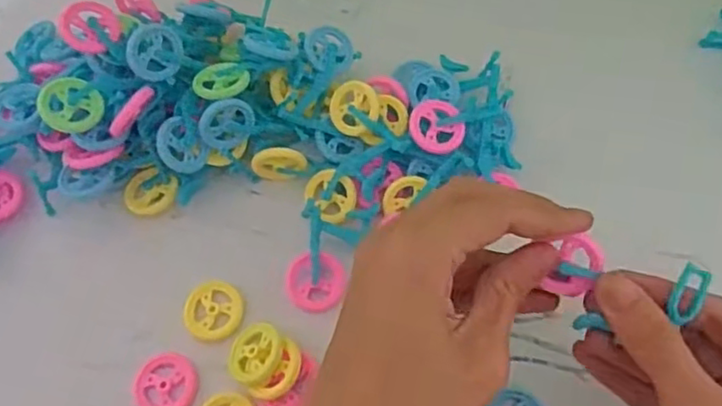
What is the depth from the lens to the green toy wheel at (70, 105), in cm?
31.8
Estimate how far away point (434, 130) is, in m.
0.341
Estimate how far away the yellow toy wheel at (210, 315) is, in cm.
32.6
